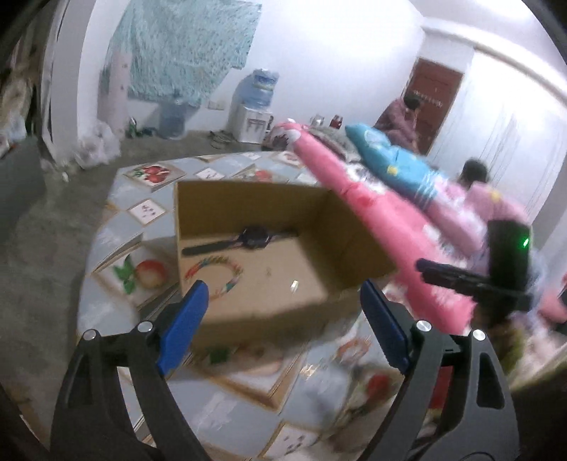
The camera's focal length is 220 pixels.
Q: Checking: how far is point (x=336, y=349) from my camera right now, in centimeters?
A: Approximately 28.7 cm.
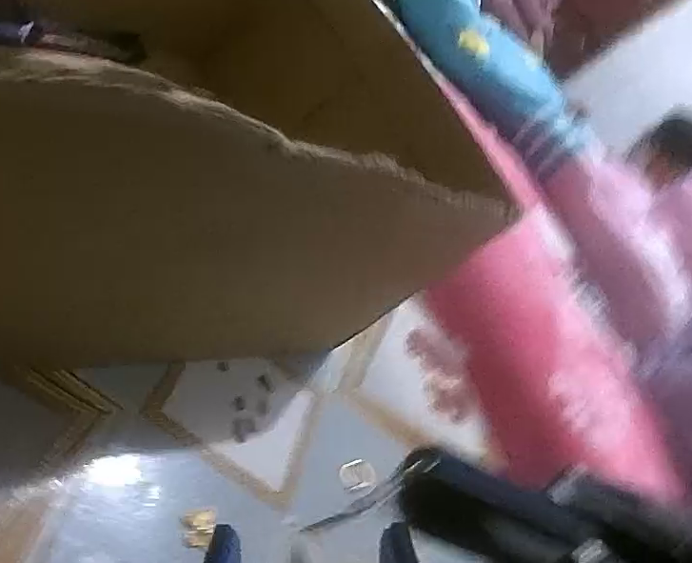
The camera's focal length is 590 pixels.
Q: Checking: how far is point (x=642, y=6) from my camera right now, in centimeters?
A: Approximately 247.6 cm.
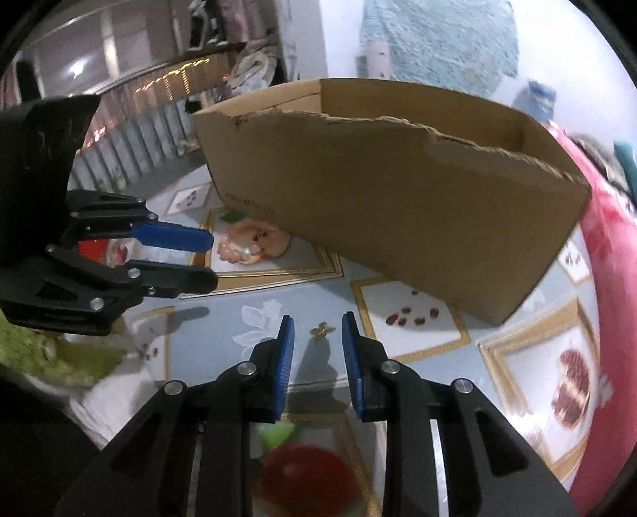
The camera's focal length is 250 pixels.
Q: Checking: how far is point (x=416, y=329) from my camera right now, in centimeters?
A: Approximately 14.3 cm.
